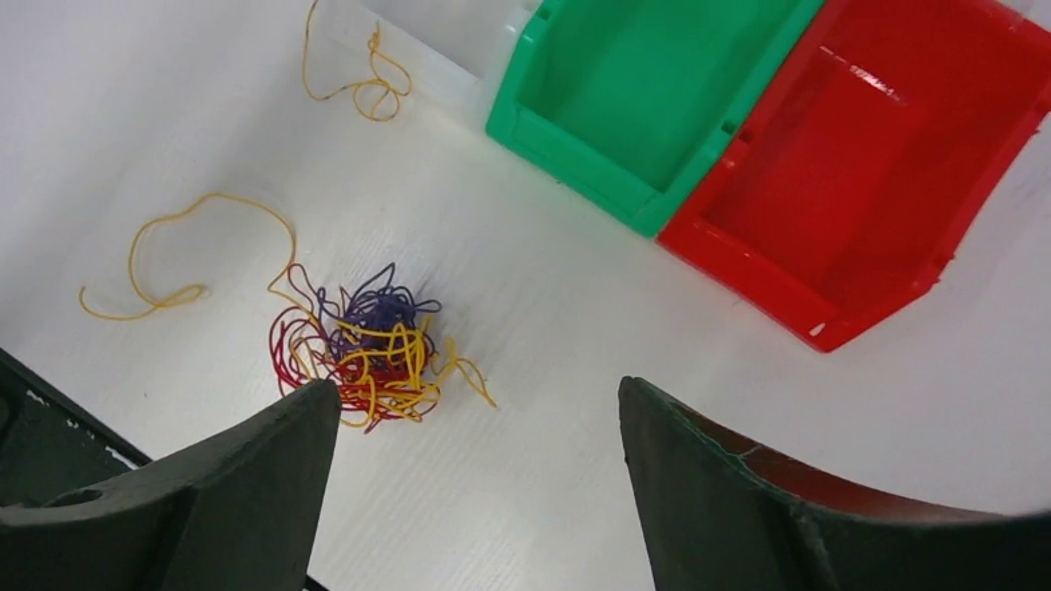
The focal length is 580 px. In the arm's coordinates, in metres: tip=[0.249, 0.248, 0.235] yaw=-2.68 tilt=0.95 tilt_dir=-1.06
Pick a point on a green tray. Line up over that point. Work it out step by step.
Green tray: pixel (639, 74)
Where the gripper would land: (502, 369)
Offset right in the image ≈ 0.089 m
Offset up in the image ≈ 0.189 m
Image right, in the arm's axes = (cos(yaw), sin(yaw)) = (cos(-2.68), sin(-2.68)) = (-0.895, -0.445)
Image up, in the arm's axes = (-sin(yaw), cos(yaw)) = (0.445, -0.895)
Move = offset right × image right + offset up × image up = 0.089 × (-0.895, -0.445) + 0.189 × (0.445, -0.895) = (0.004, -0.209) m
Goal = tip + move = (0.249, 0.248) + (0.004, -0.209) = (0.253, 0.039) m
Length of the move = √(0.004² + (-0.209)²) = 0.209 m
Already lined up (within 0.02 m)? 0.209 ≥ 0.02, so no
